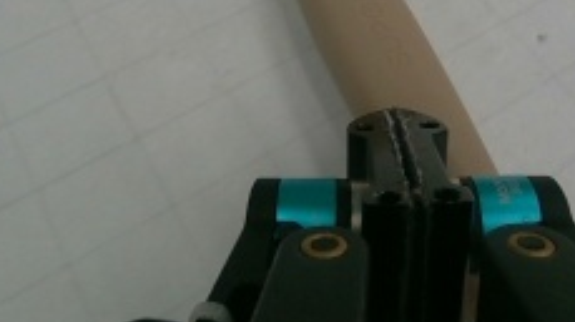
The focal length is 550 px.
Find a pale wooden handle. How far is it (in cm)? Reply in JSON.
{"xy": [377, 56], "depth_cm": 10.6}
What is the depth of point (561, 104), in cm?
13.4
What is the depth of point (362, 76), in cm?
10.6
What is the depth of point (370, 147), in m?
0.086
